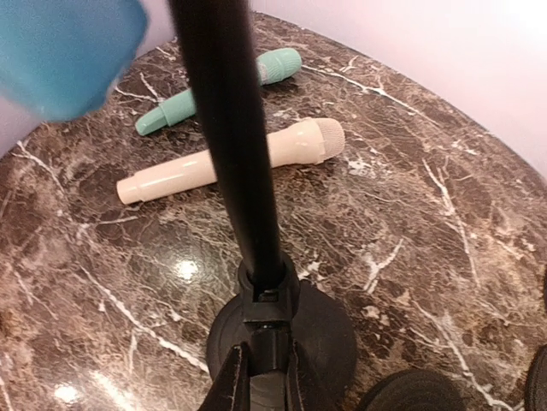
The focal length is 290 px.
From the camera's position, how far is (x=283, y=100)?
36.7 cm

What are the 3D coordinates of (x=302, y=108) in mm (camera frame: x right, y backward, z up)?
(47, -360, 125)

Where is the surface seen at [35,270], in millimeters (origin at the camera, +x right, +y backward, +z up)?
(-240, -235, -66)

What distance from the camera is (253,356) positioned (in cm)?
8.1

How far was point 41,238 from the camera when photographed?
0.253 metres

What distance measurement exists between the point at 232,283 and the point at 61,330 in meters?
0.170

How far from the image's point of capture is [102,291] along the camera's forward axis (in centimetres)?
23.2

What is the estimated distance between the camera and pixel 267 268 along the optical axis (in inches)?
3.27

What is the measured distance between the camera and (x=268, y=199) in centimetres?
6.5

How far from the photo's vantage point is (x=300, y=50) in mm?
438

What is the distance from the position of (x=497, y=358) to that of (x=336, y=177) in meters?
0.264

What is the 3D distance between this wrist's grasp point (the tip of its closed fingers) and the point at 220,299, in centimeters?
15.1

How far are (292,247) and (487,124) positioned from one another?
1.389ft

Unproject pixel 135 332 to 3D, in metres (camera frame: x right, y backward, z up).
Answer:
(-0.111, -0.217, -0.107)

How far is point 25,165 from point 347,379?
44.4 centimetres

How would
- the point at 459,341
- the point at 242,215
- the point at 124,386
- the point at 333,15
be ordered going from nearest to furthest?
the point at 242,215 < the point at 124,386 < the point at 459,341 < the point at 333,15

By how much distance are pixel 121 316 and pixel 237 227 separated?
0.214 meters

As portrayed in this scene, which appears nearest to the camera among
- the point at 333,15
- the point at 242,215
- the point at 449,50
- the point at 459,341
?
the point at 242,215

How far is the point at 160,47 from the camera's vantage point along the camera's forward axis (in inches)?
17.34

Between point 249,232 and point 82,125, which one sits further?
point 82,125

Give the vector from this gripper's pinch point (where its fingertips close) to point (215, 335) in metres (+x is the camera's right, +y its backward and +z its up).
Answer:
(-0.038, -0.110, -0.045)

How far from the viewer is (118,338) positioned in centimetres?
21.2

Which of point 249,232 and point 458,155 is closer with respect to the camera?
point 249,232

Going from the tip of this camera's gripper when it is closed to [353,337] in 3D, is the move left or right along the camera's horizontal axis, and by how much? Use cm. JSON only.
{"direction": "right", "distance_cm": 6.7}

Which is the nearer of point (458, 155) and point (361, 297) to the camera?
point (361, 297)

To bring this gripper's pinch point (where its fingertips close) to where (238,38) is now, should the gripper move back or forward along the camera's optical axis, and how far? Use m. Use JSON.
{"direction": "back", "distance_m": 0.055}

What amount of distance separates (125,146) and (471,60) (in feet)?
1.709
